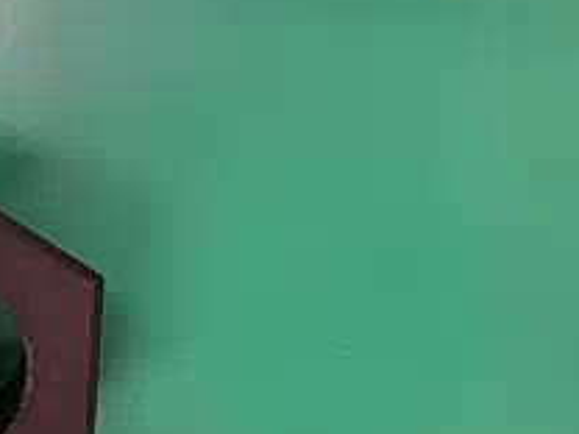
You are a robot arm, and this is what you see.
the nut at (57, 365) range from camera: 146 millimetres
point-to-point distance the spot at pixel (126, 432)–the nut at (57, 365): 72 millimetres
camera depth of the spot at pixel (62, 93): 197 millimetres
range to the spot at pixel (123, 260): 206 millimetres
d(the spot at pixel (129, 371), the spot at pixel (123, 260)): 39 millimetres
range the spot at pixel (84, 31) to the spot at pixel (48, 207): 61 millimetres
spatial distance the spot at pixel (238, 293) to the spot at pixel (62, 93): 94 millimetres
